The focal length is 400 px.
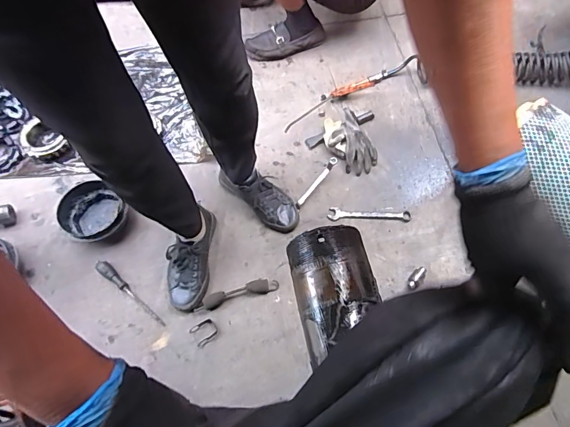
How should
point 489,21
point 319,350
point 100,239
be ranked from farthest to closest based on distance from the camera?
point 100,239, point 319,350, point 489,21

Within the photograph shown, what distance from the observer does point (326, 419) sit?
0.287 meters

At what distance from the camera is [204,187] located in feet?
3.885

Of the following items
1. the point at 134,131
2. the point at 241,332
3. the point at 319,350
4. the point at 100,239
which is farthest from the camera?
the point at 100,239

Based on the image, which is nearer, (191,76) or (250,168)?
(191,76)

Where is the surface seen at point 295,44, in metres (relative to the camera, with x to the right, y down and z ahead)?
(0.039, -0.555, 1.320)

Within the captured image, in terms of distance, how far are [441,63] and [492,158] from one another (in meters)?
0.080

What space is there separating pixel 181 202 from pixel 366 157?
0.524 meters

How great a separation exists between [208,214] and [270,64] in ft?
1.864

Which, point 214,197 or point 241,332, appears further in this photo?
point 214,197

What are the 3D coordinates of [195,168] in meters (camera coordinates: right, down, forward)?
(-0.251, -0.130, 1.200)

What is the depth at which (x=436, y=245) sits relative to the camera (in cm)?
102.1

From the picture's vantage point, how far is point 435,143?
1135 millimetres

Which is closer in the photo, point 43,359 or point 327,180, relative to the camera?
point 43,359

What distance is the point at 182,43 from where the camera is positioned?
2.183 ft

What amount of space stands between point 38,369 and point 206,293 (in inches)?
28.89

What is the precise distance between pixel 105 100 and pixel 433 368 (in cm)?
54.5

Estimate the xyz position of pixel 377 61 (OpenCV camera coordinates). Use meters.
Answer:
(0.317, -0.513, 1.322)

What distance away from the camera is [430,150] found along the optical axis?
113.5 centimetres

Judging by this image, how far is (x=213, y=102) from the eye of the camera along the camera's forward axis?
0.742m

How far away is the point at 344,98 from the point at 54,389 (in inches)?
45.07

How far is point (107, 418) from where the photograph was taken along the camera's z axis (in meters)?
0.271

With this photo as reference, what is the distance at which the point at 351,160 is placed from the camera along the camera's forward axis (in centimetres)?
112.0
